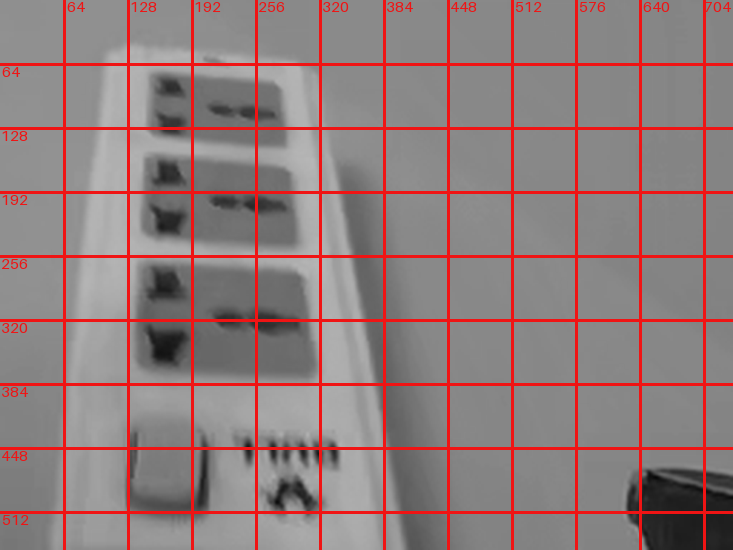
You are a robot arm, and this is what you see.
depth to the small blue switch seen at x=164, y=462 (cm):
17
